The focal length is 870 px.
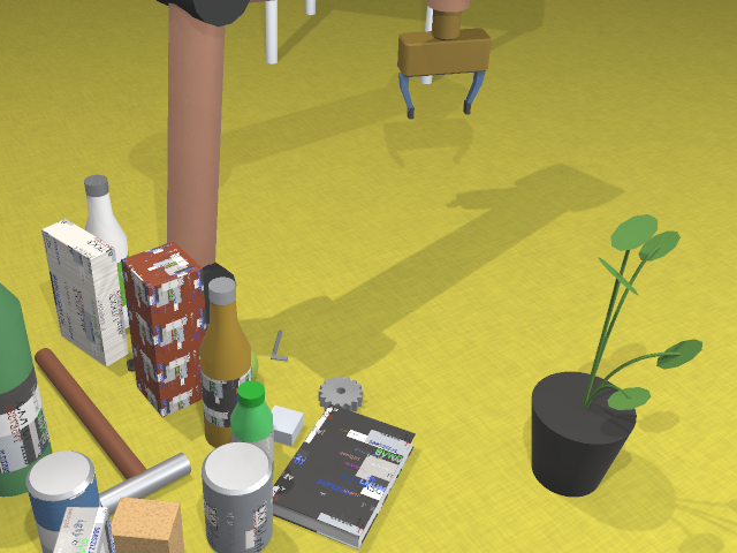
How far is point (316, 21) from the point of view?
2.368 metres

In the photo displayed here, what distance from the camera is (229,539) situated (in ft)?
3.026

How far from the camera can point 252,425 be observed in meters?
0.962

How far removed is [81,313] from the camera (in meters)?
1.160

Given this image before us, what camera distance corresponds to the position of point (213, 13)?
96.4cm

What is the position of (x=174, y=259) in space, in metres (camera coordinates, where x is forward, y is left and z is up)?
(1.039, 0.233, 0.020)

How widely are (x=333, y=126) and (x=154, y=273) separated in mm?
901

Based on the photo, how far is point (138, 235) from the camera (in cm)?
145.3

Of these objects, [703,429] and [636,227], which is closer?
[636,227]

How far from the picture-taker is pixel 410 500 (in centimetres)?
102.5

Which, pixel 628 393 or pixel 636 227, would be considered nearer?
pixel 636 227

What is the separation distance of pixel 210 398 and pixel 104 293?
0.718 feet

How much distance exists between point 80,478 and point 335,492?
11.31 inches

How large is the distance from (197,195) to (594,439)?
56.2 cm

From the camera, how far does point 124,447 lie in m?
1.033

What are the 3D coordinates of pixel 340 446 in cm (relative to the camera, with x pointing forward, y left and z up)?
(105.7, 3.4, -20.7)

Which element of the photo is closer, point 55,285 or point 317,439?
point 317,439
